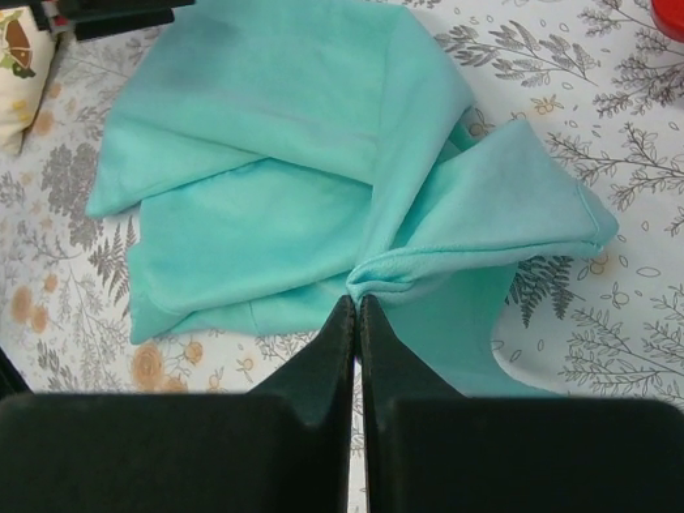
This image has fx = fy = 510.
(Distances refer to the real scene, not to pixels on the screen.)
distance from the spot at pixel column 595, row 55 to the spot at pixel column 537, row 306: 146 mm
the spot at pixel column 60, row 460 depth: 32 mm
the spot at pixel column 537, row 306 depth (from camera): 282 mm
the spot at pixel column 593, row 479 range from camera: 30 mm
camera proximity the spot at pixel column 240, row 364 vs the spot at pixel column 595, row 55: The spot at pixel column 595, row 55
